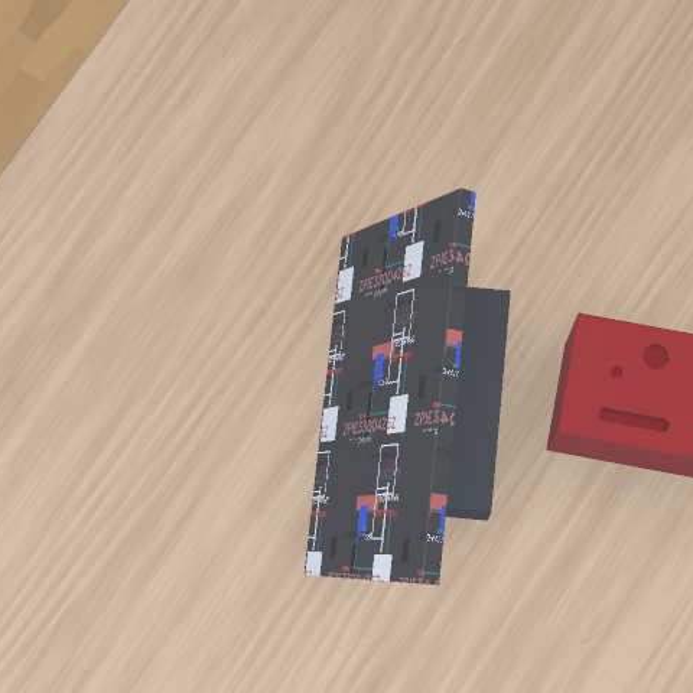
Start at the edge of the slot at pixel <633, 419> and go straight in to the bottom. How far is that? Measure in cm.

1.2 centimetres

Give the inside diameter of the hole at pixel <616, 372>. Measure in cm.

0.6 centimetres

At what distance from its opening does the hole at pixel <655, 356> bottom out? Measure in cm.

0.7 centimetres

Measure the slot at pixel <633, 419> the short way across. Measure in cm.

0.6 centimetres

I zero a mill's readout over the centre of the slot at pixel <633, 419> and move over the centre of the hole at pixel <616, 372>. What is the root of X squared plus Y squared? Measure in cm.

2.3 centimetres

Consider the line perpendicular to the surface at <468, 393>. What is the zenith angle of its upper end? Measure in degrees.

0 deg

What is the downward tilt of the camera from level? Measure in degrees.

78 deg

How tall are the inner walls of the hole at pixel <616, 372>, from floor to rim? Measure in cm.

0.5 centimetres

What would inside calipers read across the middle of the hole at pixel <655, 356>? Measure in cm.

1.2 centimetres

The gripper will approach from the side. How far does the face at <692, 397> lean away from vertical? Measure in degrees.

90 deg

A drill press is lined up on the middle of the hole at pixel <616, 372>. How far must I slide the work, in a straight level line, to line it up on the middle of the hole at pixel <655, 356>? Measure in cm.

1.9 centimetres

